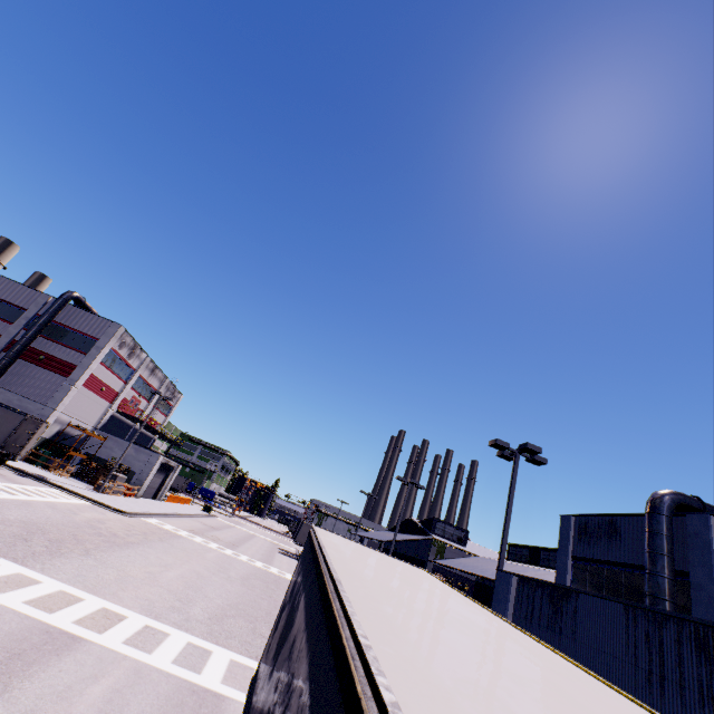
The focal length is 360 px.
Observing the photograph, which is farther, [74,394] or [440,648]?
[74,394]

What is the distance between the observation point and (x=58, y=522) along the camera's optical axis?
717 inches

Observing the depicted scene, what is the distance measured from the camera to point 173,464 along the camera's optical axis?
46.2m

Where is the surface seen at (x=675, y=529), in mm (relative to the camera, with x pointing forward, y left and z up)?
(15953, -14233, -7702)

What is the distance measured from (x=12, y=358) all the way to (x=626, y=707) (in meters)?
46.0

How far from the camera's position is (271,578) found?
26625mm

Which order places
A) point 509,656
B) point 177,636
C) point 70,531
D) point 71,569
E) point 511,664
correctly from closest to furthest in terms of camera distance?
point 511,664 → point 509,656 → point 177,636 → point 71,569 → point 70,531

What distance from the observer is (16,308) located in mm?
37000

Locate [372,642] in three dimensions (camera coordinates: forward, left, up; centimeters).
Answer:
(179, -8, -143)

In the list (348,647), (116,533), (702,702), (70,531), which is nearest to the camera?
(348,647)

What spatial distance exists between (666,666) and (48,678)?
1227 cm

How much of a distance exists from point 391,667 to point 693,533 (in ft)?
66.7

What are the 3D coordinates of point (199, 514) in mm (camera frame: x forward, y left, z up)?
(50281, 22234, -22234)

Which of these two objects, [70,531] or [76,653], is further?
[70,531]

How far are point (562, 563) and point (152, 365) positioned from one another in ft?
159

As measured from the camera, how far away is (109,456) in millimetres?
40031

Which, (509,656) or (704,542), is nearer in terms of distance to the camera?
(509,656)

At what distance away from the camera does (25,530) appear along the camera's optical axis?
1498cm

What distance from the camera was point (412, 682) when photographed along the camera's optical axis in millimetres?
1493

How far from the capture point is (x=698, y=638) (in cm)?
686

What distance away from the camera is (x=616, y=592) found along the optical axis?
57.6 ft

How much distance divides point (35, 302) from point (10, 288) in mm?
3350

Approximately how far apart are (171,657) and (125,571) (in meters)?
7.15
